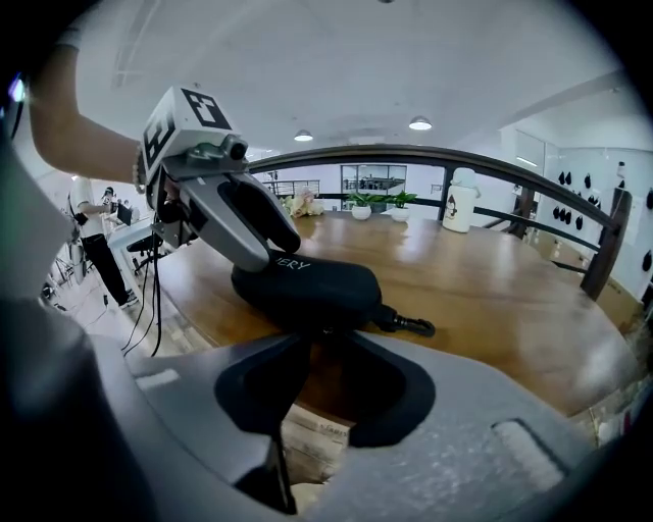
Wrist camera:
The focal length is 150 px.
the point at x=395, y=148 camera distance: 53.6 centimeters.
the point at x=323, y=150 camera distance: 65.0 centimeters.
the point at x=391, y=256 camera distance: 25.6 centimeters.
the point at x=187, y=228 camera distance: 12.7 centimeters.
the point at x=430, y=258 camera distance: 24.5 centimeters.
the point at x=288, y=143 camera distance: 442.6 centimeters.
